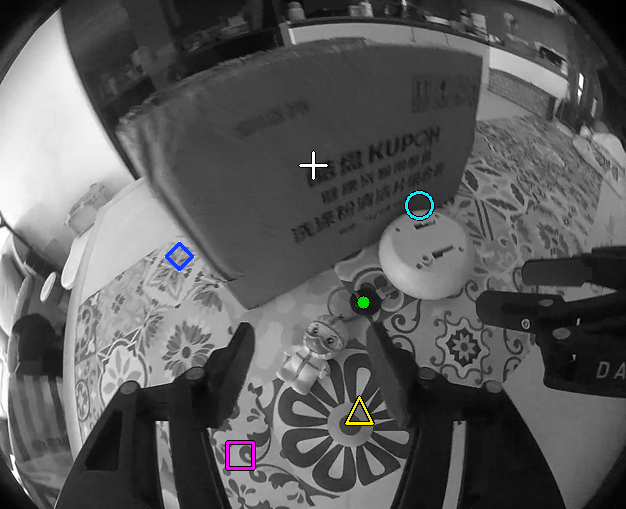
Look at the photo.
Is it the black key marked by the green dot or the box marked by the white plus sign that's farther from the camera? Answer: black key
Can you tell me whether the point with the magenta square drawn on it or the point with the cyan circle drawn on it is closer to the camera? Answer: point with the magenta square drawn on it
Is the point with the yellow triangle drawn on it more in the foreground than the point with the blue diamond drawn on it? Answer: yes
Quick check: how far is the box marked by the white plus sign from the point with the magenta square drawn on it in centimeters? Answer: 18.2
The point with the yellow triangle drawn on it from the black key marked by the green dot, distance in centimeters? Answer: 7.4
